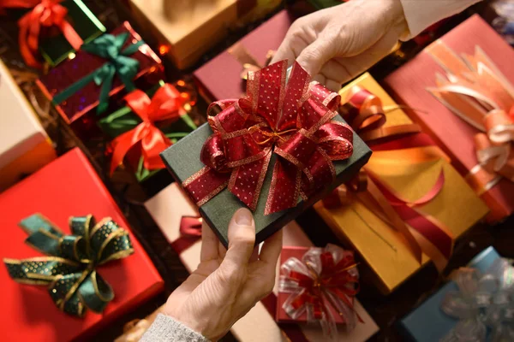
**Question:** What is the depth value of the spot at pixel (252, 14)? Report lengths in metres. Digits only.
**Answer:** 1.077

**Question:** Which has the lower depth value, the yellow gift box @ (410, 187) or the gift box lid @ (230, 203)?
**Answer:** gift box lid

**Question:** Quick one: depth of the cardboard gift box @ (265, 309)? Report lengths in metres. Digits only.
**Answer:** 0.932

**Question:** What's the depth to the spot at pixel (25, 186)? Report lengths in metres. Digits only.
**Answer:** 0.943

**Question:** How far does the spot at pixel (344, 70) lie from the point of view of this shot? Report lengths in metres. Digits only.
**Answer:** 0.986

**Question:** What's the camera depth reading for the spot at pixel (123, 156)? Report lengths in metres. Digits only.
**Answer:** 0.971

